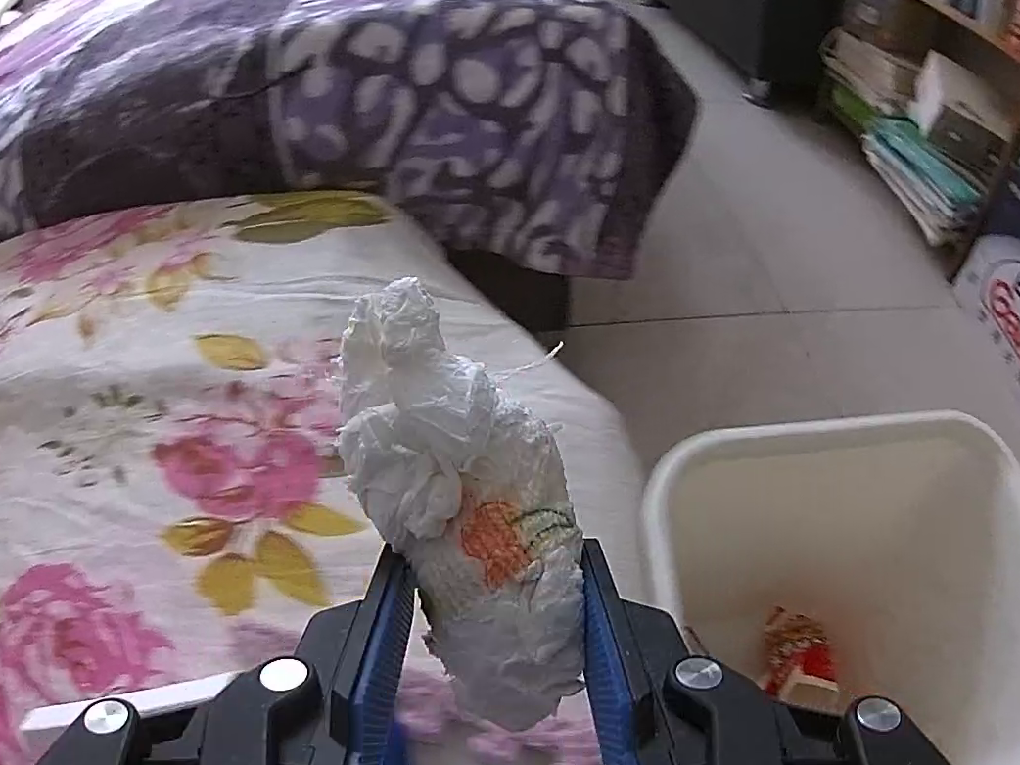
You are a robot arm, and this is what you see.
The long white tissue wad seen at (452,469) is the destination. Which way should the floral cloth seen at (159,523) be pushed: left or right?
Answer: right
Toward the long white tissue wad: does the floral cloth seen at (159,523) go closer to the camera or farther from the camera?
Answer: closer
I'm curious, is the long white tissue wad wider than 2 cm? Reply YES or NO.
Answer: YES
